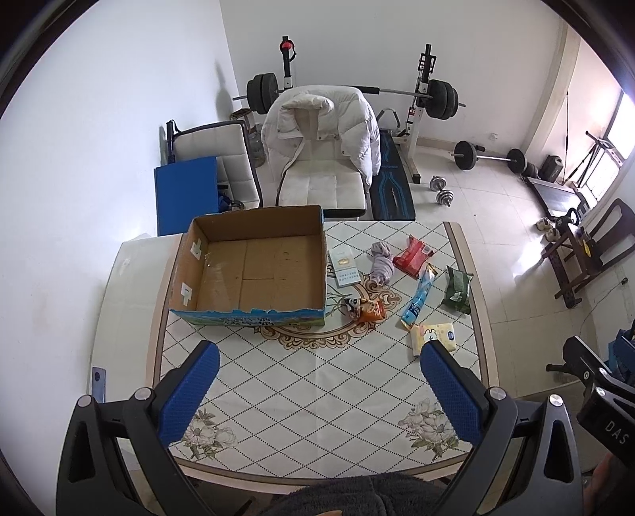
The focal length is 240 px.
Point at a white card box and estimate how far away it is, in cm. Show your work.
Location: (344, 268)
Edge pixels: (340, 249), (349, 285)
Size in the image = √((349 - 340)² + (285 - 249)²) = 37 px
Real size ≈ 9.6 cm
Distance = focal length · real size / size in the image = 240 · 9.6 / 37 = 62.3 cm
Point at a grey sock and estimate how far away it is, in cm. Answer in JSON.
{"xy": [382, 263], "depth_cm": 56.7}
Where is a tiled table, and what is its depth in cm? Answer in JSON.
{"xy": [310, 389], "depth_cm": 46.9}
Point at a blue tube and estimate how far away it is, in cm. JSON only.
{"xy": [419, 300], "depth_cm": 53.6}
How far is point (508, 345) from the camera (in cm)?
111.9
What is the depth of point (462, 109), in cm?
163.1
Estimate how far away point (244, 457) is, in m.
0.39
